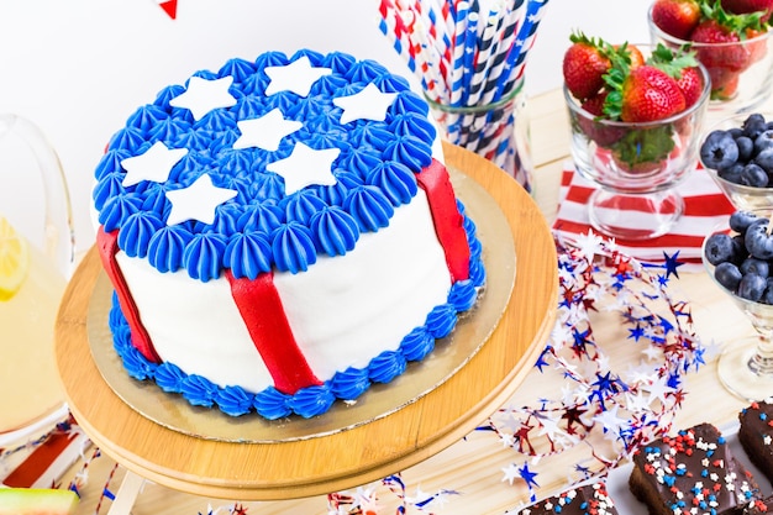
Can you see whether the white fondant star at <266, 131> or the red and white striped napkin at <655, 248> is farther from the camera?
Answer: the red and white striped napkin
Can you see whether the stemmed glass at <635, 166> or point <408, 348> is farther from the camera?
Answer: the stemmed glass at <635, 166>
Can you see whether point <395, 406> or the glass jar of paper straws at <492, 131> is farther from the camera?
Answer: the glass jar of paper straws at <492, 131>
